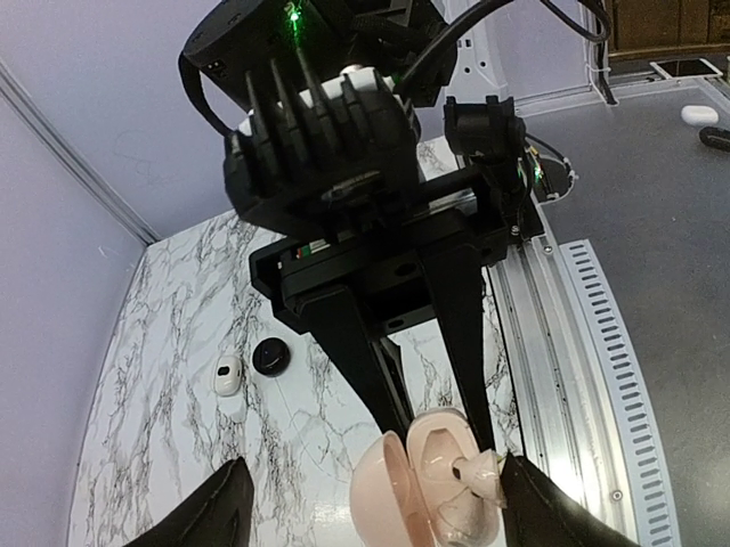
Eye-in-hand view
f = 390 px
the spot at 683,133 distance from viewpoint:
42 cm
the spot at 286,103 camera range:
6 cm
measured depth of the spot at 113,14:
43 cm
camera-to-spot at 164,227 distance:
83 cm
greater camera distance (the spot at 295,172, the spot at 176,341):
the spot at 176,341
